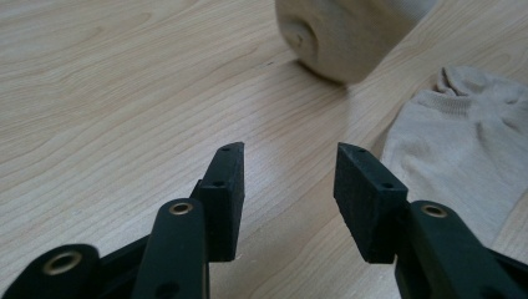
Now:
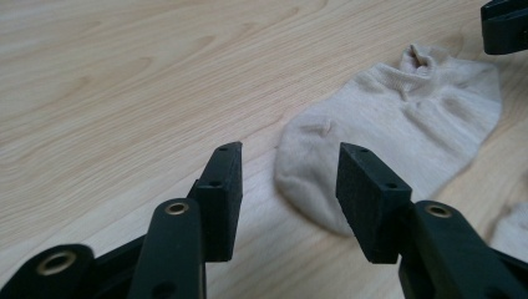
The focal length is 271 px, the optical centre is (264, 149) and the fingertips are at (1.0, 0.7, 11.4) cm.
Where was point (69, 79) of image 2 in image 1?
[86, 28]
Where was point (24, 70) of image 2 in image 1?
[48, 23]
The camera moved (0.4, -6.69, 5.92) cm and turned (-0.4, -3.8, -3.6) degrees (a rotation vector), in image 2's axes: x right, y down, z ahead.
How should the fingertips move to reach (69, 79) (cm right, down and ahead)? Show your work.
Match in image 1: (86, 28)
Lens distortion: small
Without the rotation = (86, 28) rotated by (0.4, 3.8, 3.6) degrees = (118, 20)
Parallax in y = 20 - 79 = -59 px
Pixels from centre = 20 - 149 = -129 px
Depth = (focal length · move down - pixels from centre · move ahead) / parallax = (271 · (-6.69) - (-129) · 5.92) / (-59) = (-1812.99 - (-763.68)) / (-59) = -1049.31 / (-59) = 17.8 cm
Right of the camera ≈ -13.0 cm
Down from the camera ≈ -4.7 cm
From the fingertips = (right, down, depth) - fingertips = (-13.0, -4.7, 17.8) - (1.0, 0.7, 11.4) = (-14.0, -5.4, 6.4) cm
Is that point where the fingertips would close? no
